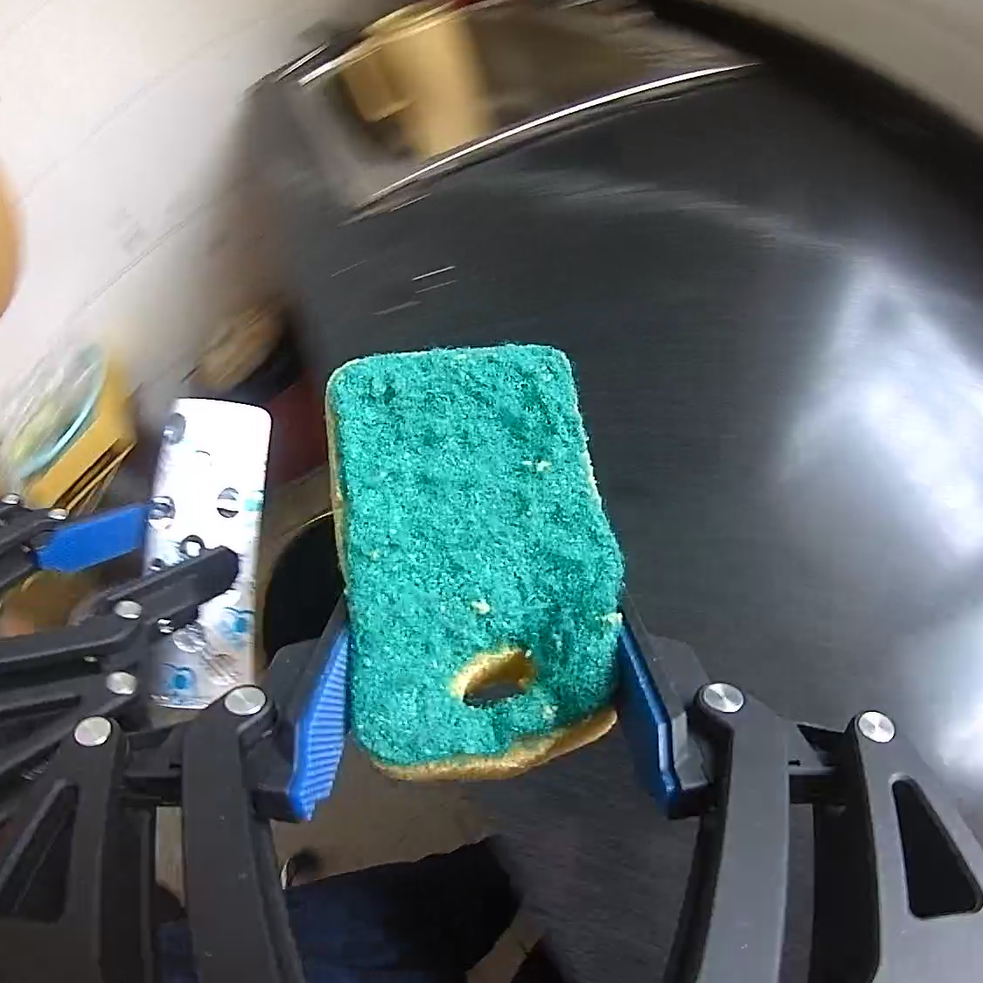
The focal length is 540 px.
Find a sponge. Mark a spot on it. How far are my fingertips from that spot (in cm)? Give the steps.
Where the fingertips would meet: pixel (488, 614), depth: about 12.9 cm
Sponge: pixel (474, 538), depth: about 10.9 cm
Forward = object depth - fingertip depth = 10.9 - 12.9 = -2.0 cm
Right of the fingertips: about -0.3 cm
Down from the fingertips: about -2.2 cm
Total distance = sqrt(forward^2 + right^2 + down^2) = sqrt((-2.0)^2 + (-0.3)^2 + (-2.2)^2) = 3.0 cm
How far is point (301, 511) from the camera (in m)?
1.200
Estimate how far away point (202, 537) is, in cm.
16.8
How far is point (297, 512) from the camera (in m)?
1.201
